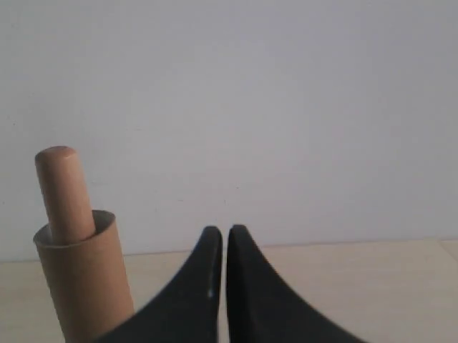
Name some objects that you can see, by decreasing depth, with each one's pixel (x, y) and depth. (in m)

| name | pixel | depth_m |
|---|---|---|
| brown cylindrical cup | [86, 279] | 0.223 |
| brown wooden rod | [60, 174] | 0.210 |

